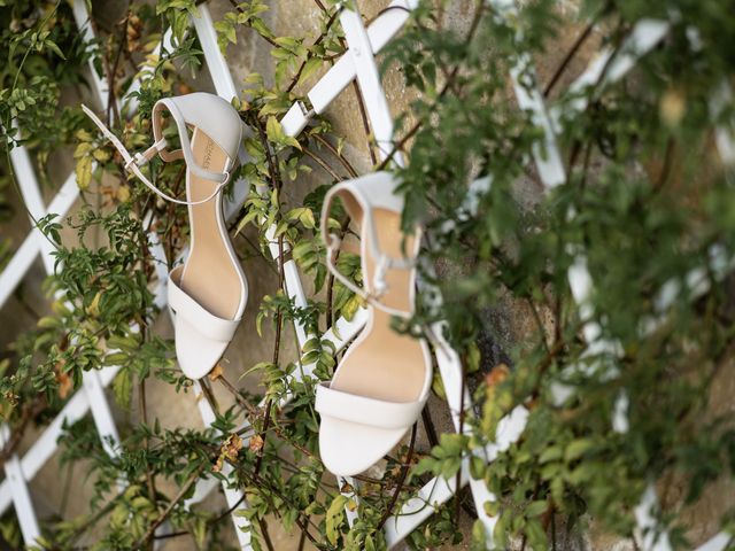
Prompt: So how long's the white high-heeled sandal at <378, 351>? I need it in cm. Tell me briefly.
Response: close to 23.0 cm

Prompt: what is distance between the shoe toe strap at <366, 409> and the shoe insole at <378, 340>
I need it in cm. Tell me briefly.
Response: Roughly 5.9 cm.

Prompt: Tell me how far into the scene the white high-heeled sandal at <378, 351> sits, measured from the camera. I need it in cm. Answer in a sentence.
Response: I'd estimate 110.6 cm.

